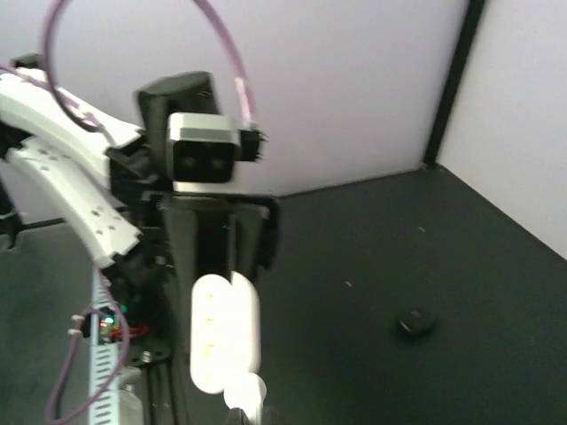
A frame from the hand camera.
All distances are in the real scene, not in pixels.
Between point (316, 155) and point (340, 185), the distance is 3.7 inches.
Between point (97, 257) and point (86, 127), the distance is 8.4 inches.
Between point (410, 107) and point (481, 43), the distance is 7.3 inches.
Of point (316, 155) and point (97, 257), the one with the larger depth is point (316, 155).
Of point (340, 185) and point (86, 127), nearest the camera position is point (86, 127).
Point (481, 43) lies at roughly 33.8 inches from the camera.
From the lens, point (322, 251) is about 29.6 inches away.
